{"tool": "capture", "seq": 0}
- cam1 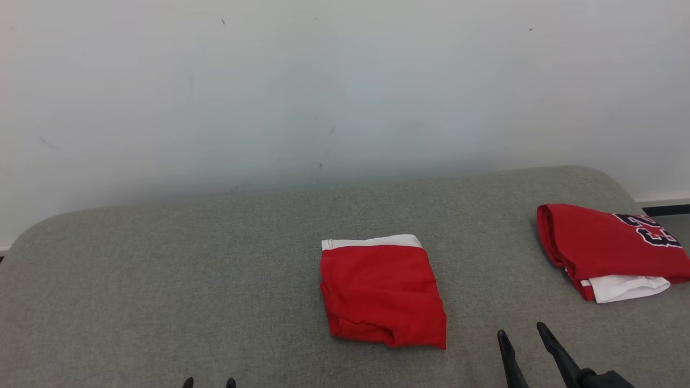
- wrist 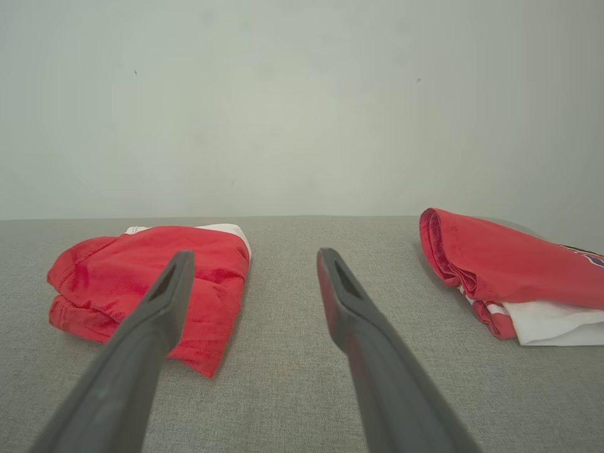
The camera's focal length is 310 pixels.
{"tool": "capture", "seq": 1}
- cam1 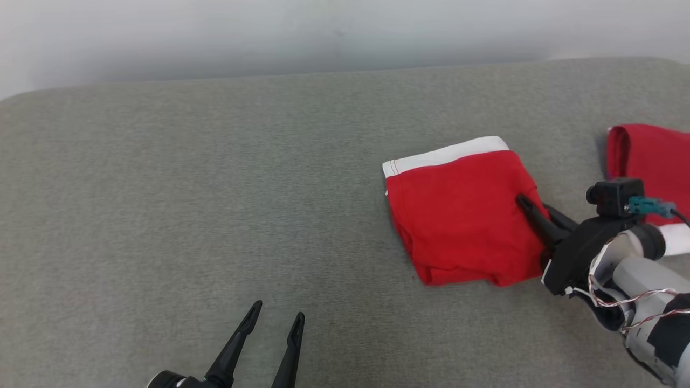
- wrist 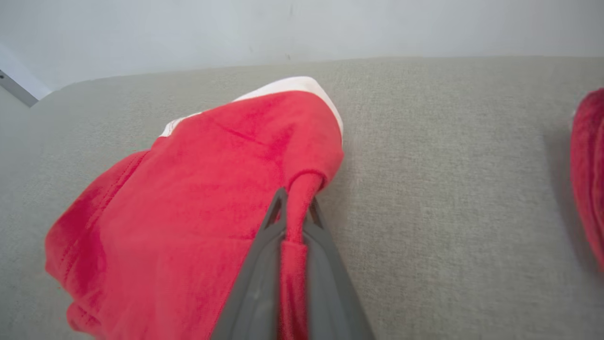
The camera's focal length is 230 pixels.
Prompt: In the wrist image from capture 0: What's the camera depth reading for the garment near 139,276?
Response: 243 millimeters

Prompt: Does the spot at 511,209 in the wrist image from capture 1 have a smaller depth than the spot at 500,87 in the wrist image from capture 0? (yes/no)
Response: Yes

